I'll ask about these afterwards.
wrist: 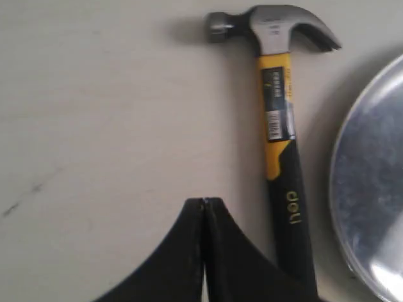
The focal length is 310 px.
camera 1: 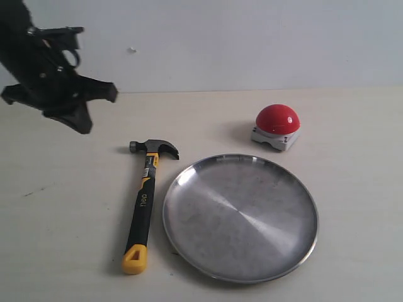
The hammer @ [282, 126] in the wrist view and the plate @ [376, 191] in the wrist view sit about 11.9 cm from each other.
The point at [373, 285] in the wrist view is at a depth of 29.3 cm.
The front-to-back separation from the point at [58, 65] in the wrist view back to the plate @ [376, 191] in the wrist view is 3.9 cm.
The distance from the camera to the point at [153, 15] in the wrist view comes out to 26.3 cm.
